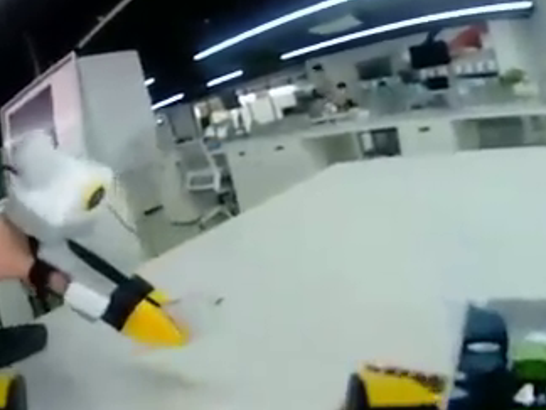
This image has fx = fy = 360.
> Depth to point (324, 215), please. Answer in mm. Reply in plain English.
Point (324, 215) appears at a camera distance of 626 mm.
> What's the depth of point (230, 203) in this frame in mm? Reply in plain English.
Point (230, 203) has a depth from the camera of 3392 mm.
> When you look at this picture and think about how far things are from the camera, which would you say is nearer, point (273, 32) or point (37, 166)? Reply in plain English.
Between point (37, 166) and point (273, 32), the nearer to the camera turns out to be point (37, 166).
